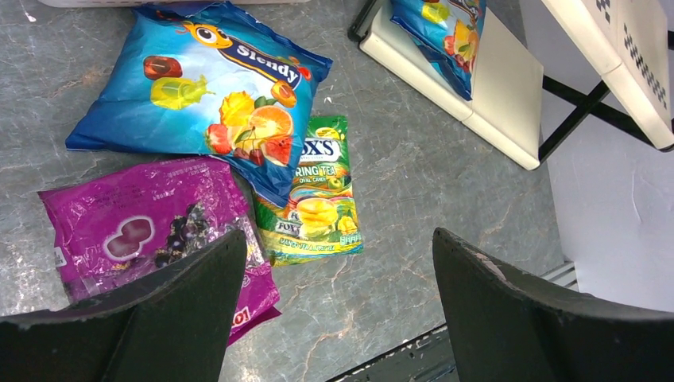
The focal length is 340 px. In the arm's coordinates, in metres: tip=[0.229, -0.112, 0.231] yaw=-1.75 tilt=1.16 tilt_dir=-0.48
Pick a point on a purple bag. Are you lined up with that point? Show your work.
Purple bag: at (137, 218)
Spot straight below the gripper: (209, 246)
Error right in the picture ~ -0.067 m
Error up in the picture ~ 0.019 m
Picture right, in the arm's axes = (cos(yaw), sin(yaw)) = (cos(-1.75), sin(-1.75)) = (-0.178, -0.984)
Picture up, in the arm's axes = (-sin(yaw), cos(yaw)) = (0.984, -0.178)
Move = error right * picture right + error up * picture up = -0.067 * (-0.178, -0.984) + 0.019 * (0.984, -0.178) = (0.031, 0.063) m
Target = tip + move = (0.229, -0.112) + (0.031, 0.063) = (0.260, -0.049) m
Length of the move = sqrt(0.031**2 + 0.063**2) = 0.070 m
Lined up (within 0.02 m)? 0.070 >= 0.02, so no
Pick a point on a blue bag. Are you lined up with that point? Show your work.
Blue bag: at (443, 23)
Spot straight below the gripper: (209, 246)
Error right in the picture ~ 0.274 m
Error up in the picture ~ 0.305 m
Picture right, in the arm's axes = (cos(yaw), sin(yaw)) = (cos(-1.75), sin(-1.75)) = (-0.178, -0.984)
Picture up, in the arm's axes = (-sin(yaw), cos(yaw)) = (0.984, -0.178)
Move = error right * picture right + error up * picture up = 0.274 * (-0.178, -0.984) + 0.305 * (0.984, -0.178) = (0.251, -0.324) m
Target = tip + move = (0.229, -0.112) + (0.251, -0.324) = (0.480, -0.436) m
Length of the move = sqrt(0.251**2 + (-0.324)**2) = 0.410 m
Lined up (within 0.02 m)? 0.410 >= 0.02, so no
